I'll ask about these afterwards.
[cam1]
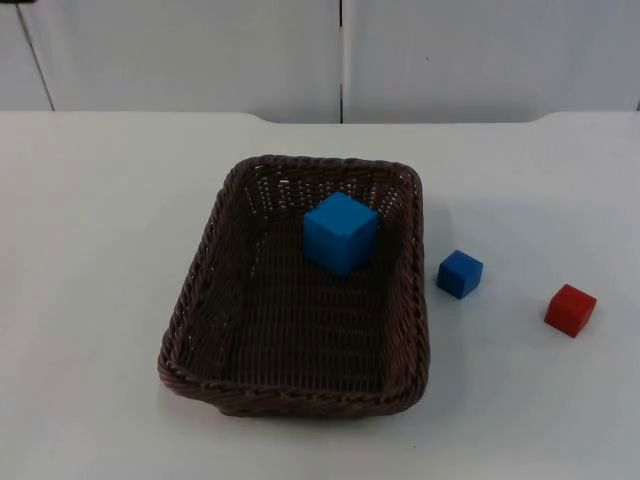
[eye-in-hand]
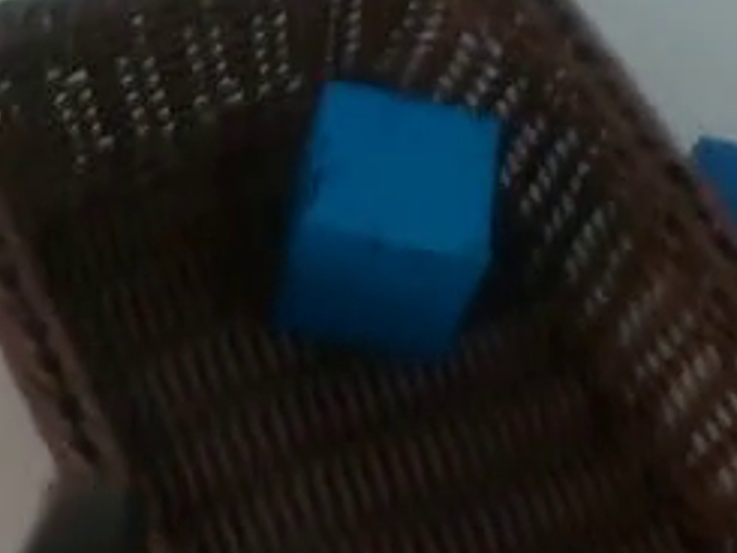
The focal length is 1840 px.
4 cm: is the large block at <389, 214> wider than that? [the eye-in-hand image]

Yes

